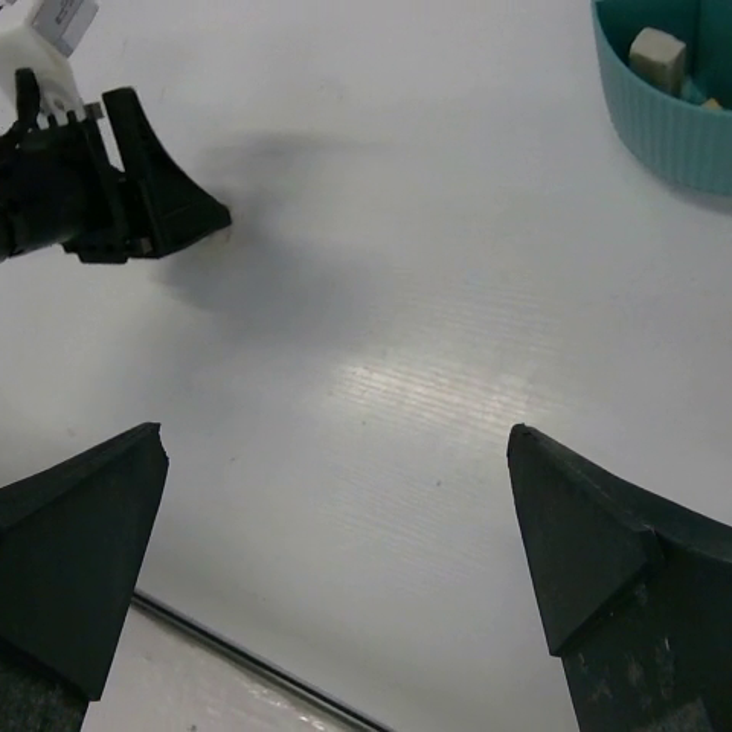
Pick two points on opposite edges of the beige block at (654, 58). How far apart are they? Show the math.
True span: about 2.5 cm
Edges: (630, 50), (684, 68)
Span in the image = sqrt((684 - 630)^2 + (68 - 50)^2) = 57 px
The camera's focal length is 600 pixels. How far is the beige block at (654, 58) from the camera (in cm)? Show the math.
Depth = focal length * true span / span in the image = 600 * 2.5 / 57 = 26.3 cm
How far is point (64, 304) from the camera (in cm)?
51.2
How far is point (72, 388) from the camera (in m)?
0.488
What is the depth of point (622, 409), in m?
0.307
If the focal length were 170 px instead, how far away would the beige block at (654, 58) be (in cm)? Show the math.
Depth = focal length * true span / span in the image = 170 * 2.5 / 57 = 7.5 cm
